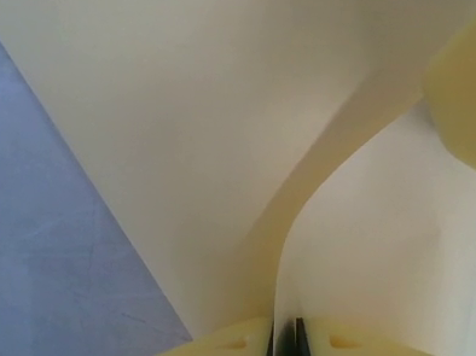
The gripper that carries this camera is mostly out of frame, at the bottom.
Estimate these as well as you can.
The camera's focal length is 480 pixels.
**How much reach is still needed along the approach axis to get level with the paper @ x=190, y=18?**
20 millimetres

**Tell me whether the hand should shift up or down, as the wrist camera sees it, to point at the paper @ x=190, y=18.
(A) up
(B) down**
(A)

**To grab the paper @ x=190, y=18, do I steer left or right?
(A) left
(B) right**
(A)

